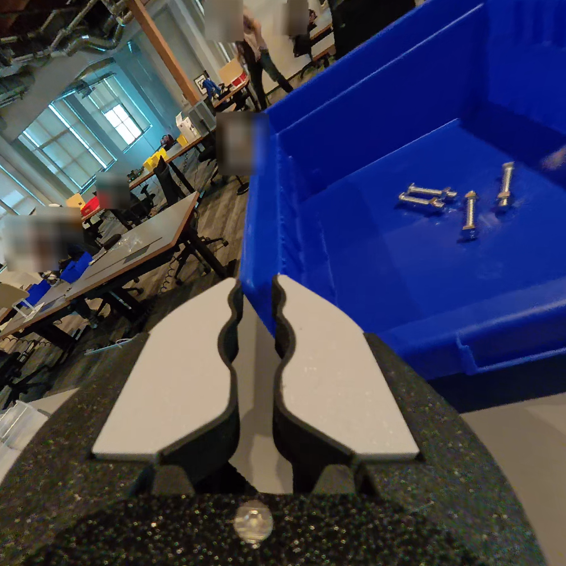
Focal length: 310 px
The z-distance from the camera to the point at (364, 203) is 32.2cm.
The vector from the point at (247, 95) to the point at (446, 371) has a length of 535.1cm.
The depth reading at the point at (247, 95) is 473.6cm.
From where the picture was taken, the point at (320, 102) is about 33.9cm away.
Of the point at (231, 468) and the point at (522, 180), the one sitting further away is the point at (522, 180).
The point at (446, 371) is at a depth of 14.1cm.
